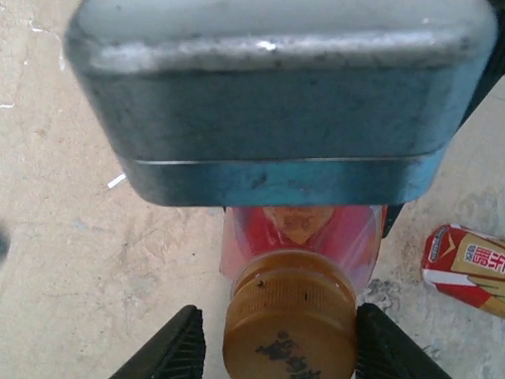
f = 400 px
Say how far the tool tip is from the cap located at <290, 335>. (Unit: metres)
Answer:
From the end effector fingertips to the cap located at <290, 335> it is 0.013 m.
